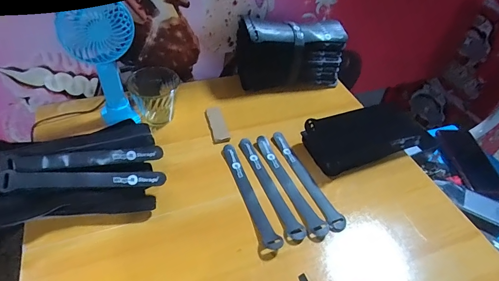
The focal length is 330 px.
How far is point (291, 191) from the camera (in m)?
0.511
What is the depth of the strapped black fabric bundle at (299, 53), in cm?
70.7
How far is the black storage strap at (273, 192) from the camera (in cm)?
51.2
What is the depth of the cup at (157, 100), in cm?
60.6
